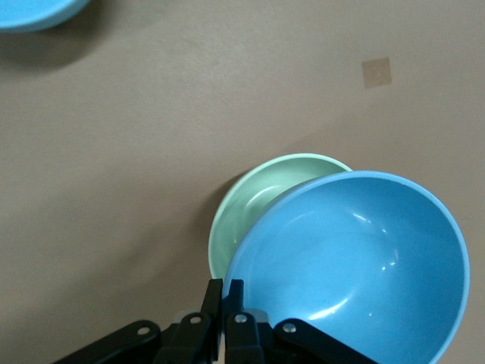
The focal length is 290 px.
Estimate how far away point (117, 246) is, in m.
0.24
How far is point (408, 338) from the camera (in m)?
0.16
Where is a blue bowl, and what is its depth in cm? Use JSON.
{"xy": [358, 254], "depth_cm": 17.3}
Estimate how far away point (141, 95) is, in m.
0.22
